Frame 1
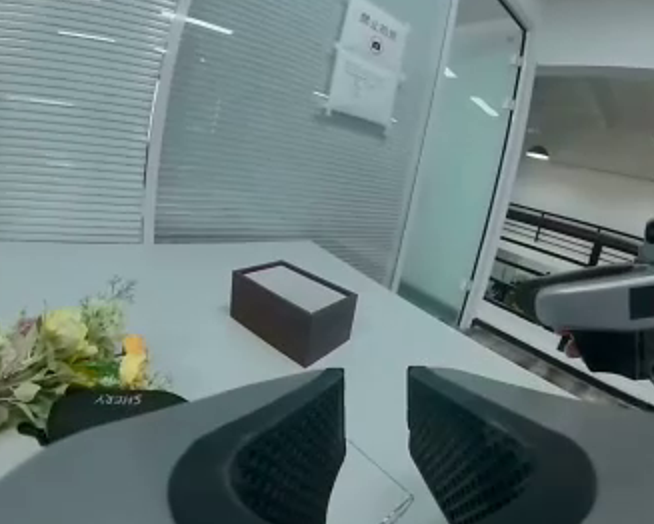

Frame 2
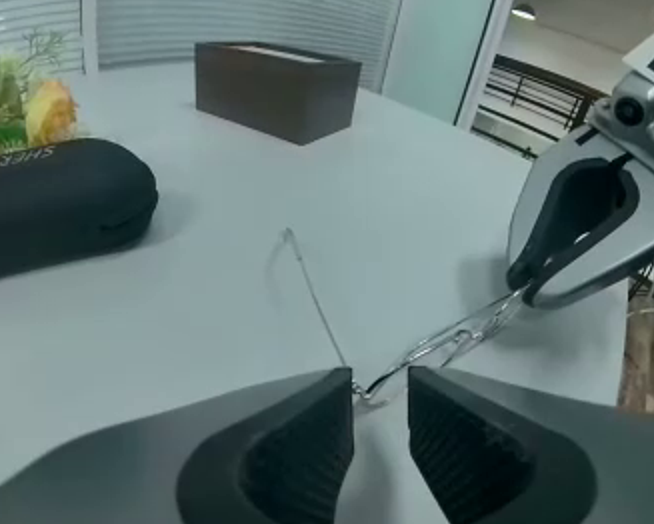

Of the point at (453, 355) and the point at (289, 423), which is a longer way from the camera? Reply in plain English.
Of the two, the point at (453, 355) and the point at (289, 423), the farther is the point at (453, 355).
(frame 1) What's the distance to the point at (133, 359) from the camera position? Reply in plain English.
The camera is separated from the point at (133, 359) by 0.31 meters.
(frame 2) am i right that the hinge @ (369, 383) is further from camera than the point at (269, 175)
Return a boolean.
False
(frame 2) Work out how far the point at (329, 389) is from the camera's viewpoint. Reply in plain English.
The image puts the point at (329, 389) at a depth of 0.09 meters.
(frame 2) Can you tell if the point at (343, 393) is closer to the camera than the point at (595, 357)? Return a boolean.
True
